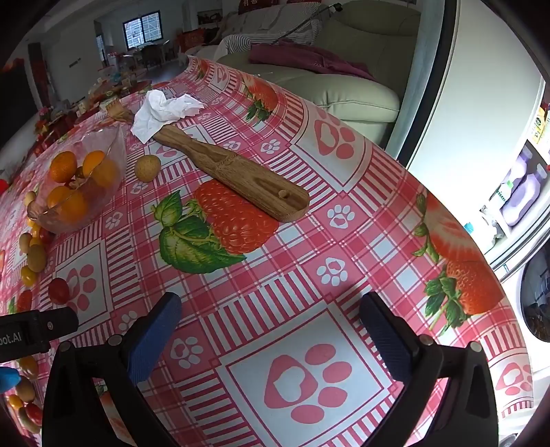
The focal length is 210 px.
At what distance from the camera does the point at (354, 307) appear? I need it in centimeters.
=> 10.8 centimeters from the camera.
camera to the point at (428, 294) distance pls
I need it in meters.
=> Its depth is about 0.104 meters.
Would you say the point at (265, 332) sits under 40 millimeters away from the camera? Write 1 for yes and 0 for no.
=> 0
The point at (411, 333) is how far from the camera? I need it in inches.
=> Depth: 2.6 inches.
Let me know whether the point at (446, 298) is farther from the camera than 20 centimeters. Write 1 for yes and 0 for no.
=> 0
